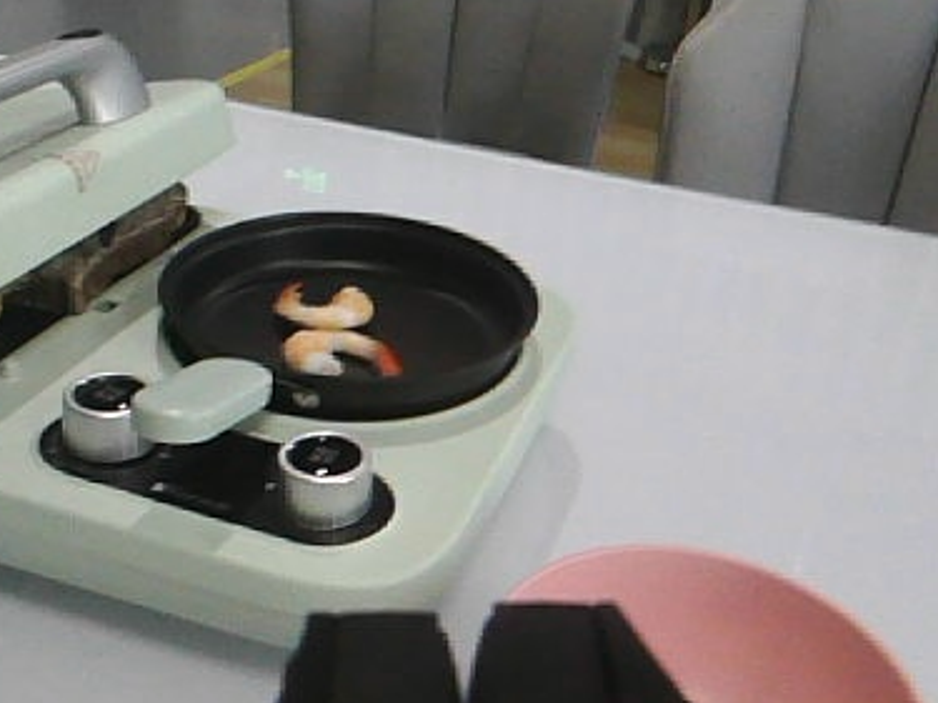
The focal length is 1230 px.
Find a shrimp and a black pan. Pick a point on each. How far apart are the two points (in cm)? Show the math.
Shrimp: pixel (311, 354), depth ~ 50.2 cm
Black pan: pixel (456, 306), depth ~ 57.2 cm
Difference in the image plane ~ 6.5 cm
Depth difference = 57.2 - 50.2 = 7.0 cm
Total distance = sqrt(difference in the image plane**2 + depth difference**2) = sqrt(6.5**2 + 7.0**2) = 9.6 cm
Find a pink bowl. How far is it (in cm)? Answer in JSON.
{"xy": [779, 669], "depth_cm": 39.7}
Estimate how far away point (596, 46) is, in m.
1.685
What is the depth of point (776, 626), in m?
0.401
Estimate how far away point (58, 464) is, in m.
0.431
